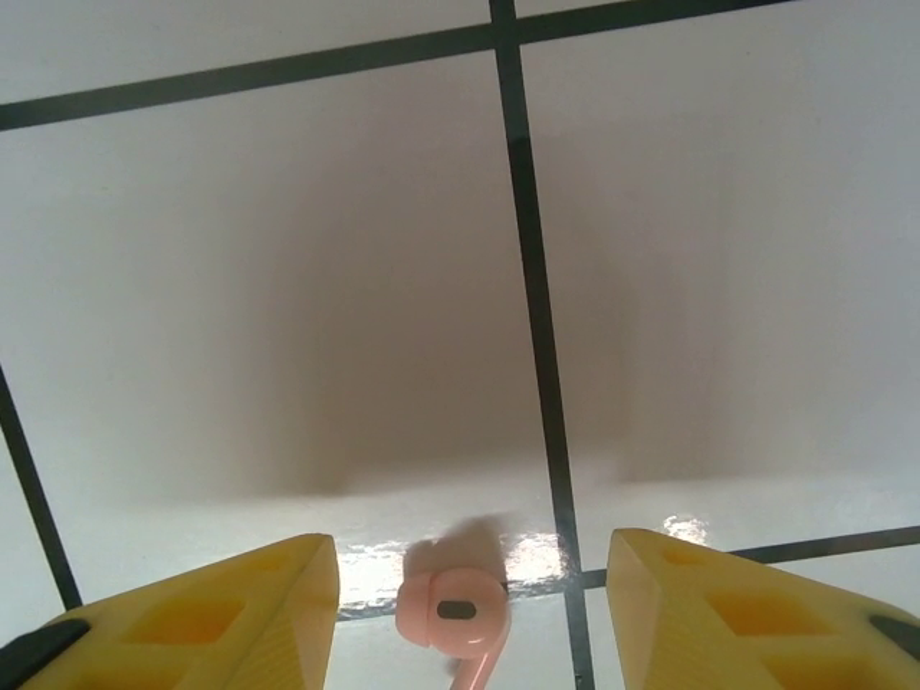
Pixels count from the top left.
Question: Estimate how far from the lens the glossy white tile at (726,161) is.
Answer: approx. 9.4cm

Question: With depth held fixed, what translation aligns the gripper with the tiny salmon-pink earbud?
Answer: left by 0.3cm, down by 1.9cm

Question: Sideways adjustment for the glossy white tile at (726,161)?
Answer: right by 4.3cm

Question: To get the glossy white tile at (726,161) straight ahead of the gripper, up or down in its camera view?
Answer: up

Question: What's the z-distance of the tiny salmon-pink earbud from the camera?
Answer: approx. 10.6cm

